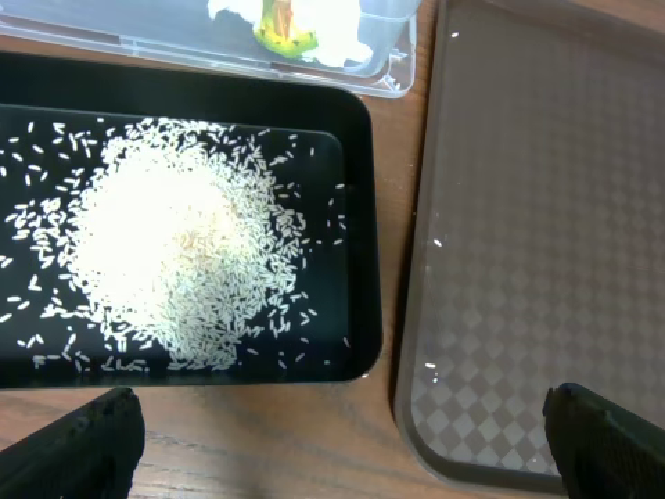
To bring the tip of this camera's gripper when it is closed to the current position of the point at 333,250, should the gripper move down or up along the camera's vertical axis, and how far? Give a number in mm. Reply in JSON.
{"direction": "up", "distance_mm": 33}

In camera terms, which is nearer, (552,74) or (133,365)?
(133,365)

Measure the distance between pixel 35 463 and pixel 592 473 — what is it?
0.088 m

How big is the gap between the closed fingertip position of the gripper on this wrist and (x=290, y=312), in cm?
19.4

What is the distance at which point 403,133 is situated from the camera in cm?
34.5

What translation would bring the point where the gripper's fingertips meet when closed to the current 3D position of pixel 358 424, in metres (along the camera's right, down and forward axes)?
(0.015, 0.075, 0.183)

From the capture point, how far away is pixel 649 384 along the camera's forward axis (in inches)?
12.66

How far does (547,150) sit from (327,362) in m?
0.250

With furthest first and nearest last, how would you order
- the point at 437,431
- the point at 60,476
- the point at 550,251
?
the point at 550,251
the point at 437,431
the point at 60,476

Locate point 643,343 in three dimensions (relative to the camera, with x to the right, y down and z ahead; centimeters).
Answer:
(23.4, 7.0, 33.1)

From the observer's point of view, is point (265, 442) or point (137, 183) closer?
point (265, 442)

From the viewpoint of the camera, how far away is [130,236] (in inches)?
11.07

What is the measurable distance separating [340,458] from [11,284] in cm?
21.7

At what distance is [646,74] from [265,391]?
0.443 m

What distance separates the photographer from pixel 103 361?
25.8 centimetres

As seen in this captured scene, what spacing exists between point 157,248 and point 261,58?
157 millimetres

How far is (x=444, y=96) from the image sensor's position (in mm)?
361

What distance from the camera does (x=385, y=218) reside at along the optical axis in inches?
12.66

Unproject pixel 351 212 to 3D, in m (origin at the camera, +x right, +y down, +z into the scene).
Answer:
(0.013, -0.025, 0.311)

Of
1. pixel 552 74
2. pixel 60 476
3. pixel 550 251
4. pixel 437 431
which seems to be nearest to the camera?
pixel 60 476

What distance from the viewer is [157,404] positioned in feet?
0.854

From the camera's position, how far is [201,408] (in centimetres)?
26.4

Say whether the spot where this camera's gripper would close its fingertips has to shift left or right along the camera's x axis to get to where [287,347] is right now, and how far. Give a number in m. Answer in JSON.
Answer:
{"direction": "left", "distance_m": 0.029}

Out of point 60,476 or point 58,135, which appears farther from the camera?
point 58,135

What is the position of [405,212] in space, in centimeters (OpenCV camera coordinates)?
(5.3, -2.7, 32.6)

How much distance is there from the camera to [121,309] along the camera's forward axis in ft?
0.880

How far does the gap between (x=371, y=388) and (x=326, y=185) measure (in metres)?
0.141
